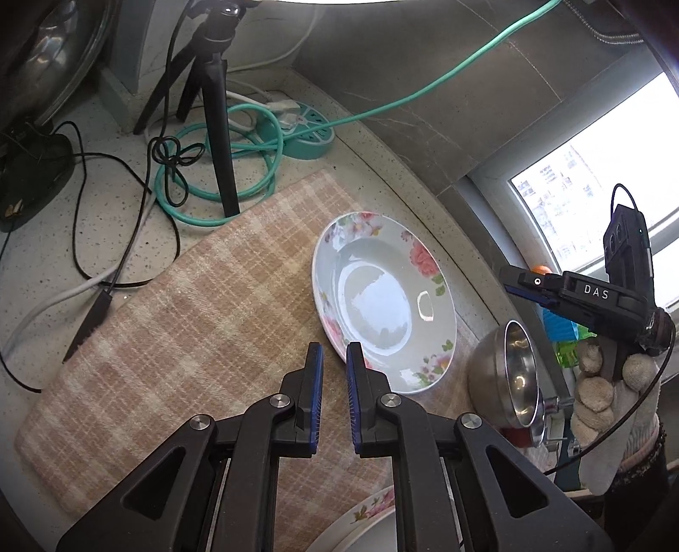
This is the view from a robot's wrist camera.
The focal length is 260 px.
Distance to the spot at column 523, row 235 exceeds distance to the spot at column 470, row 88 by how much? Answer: In this image, the spot at column 523, row 235 is behind the spot at column 470, row 88 by roughly 7.5 in.
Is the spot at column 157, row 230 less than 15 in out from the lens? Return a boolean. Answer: true
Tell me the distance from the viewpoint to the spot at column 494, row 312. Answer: Relative to the camera, the spot at column 494, row 312 sits at a depth of 17.9 in.
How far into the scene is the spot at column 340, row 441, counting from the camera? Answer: Seen from the camera, the spot at column 340, row 441 lies at a depth of 7.4 in.
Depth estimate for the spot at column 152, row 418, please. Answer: The z-distance from the camera to the spot at column 152, row 418 is 4.9 in.
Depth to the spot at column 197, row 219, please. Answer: The distance from the camera to the spot at column 197, row 219 is 8.1 in.
